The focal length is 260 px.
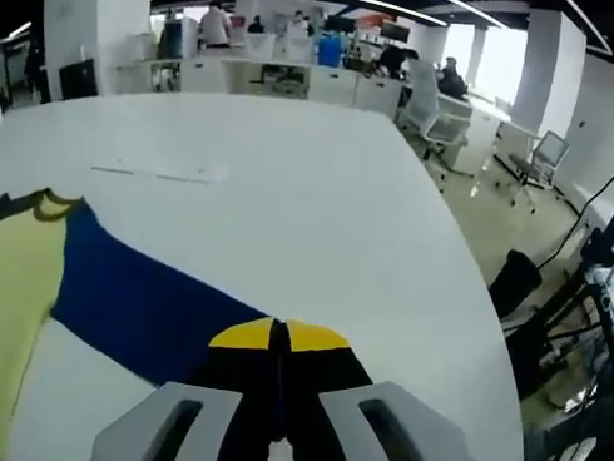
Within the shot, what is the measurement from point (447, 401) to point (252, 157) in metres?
0.516

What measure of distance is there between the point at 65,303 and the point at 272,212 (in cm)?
31.4

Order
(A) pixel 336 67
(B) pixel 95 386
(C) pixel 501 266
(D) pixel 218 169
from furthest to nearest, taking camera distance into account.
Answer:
(A) pixel 336 67 → (C) pixel 501 266 → (D) pixel 218 169 → (B) pixel 95 386

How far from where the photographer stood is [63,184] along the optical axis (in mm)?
356

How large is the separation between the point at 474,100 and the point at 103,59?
4104 millimetres

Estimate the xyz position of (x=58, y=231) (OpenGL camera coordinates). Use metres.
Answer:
(-0.375, -0.013, -0.272)

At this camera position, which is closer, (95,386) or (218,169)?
(95,386)

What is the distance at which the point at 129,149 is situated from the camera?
0.480 metres

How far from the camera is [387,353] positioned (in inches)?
9.66

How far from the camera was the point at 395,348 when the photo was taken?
9.85 inches

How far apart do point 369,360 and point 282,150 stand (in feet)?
1.465

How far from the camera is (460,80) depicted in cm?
207.7

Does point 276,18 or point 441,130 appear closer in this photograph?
point 441,130

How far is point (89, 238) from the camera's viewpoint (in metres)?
0.279

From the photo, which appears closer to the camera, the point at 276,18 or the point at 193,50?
the point at 193,50

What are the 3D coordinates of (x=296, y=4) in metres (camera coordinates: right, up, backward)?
(-0.093, 4.968, -4.294)

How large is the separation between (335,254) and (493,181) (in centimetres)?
317.6

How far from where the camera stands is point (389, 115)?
2117mm

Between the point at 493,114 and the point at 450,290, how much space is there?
2667mm

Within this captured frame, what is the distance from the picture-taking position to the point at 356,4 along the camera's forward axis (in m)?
4.222

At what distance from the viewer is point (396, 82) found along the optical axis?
6.300 feet

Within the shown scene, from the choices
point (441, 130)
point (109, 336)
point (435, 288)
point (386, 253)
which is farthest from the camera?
point (441, 130)

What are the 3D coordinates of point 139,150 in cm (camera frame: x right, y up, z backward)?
(-36.7, 17.0, -48.1)
